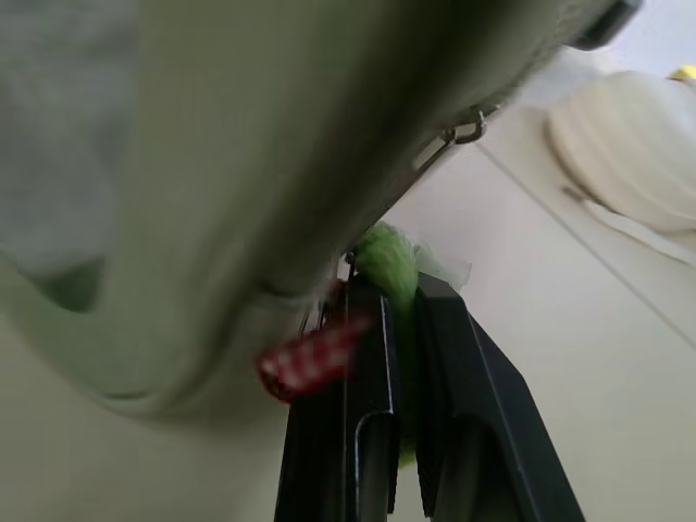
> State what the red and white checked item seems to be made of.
It seems to be made of fabric.
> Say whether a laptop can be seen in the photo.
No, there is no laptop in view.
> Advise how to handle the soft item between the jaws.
Grip gently and avoid snagging it.
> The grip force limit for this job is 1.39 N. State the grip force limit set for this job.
The grip force limit is 1.39 N.
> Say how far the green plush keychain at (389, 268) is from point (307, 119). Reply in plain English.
The actual distance between the green plush keychain at (389, 268) and point (307, 119) is close to 3.0 cm.
